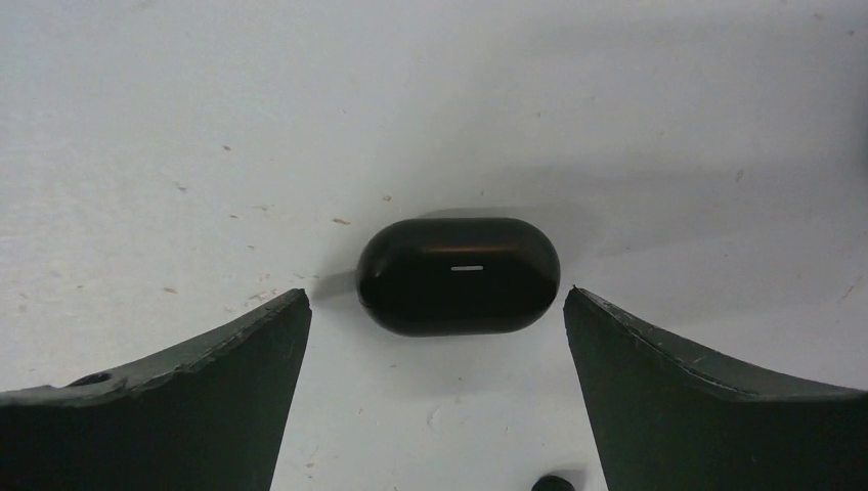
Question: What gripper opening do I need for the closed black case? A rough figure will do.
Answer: From the image, the width of the closed black case is estimated at 4 cm.

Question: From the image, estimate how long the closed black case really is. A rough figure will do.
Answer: The longest visible dimension of the closed black case is 7 cm.

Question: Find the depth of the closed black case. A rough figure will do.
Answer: From the look of it, the closed black case is 14 cm from the camera.

